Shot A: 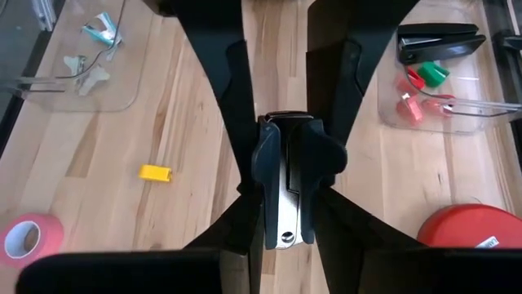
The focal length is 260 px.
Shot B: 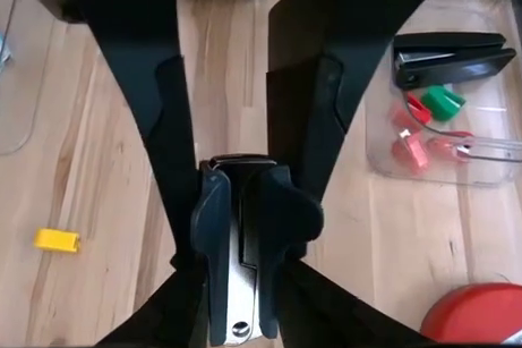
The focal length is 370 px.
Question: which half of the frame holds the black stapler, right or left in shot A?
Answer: Right

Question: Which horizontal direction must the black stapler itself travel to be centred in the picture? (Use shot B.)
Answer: Left

